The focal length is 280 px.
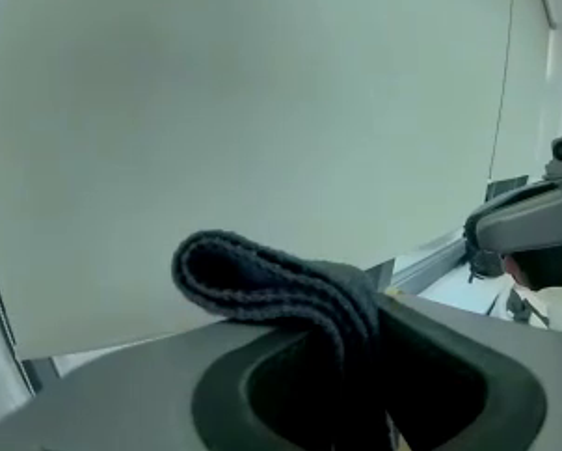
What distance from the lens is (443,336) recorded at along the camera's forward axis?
0.072 m

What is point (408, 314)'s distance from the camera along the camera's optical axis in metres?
0.086

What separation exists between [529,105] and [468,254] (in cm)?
129.2

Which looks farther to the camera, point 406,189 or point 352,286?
point 406,189

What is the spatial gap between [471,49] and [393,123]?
59.2 centimetres

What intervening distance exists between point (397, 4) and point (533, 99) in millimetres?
1989

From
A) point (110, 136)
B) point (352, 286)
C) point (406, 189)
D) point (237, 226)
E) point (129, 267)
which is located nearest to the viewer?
point (352, 286)

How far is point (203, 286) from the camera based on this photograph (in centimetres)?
10.2

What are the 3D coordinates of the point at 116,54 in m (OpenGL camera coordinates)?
(-0.224, 0.201, -0.310)

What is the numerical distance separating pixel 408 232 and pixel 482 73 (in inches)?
30.88

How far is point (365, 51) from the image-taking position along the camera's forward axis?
507 mm

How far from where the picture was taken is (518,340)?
2.33 inches

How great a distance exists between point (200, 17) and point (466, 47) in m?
0.939

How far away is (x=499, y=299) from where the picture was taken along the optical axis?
1.131 m

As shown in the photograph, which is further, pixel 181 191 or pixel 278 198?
pixel 278 198

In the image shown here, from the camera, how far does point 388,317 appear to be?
0.289 ft

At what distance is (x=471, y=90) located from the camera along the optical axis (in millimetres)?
828

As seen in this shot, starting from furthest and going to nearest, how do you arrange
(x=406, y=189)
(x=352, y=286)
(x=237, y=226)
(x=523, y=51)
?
1. (x=523, y=51)
2. (x=406, y=189)
3. (x=237, y=226)
4. (x=352, y=286)

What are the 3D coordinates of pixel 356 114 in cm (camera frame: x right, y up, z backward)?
(15.7, 23.7, -55.5)

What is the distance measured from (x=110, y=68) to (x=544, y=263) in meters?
0.507

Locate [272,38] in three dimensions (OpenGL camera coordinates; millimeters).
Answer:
(-28, 303, -403)

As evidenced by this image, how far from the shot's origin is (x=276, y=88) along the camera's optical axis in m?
0.443

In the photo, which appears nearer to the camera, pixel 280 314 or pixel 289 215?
pixel 280 314
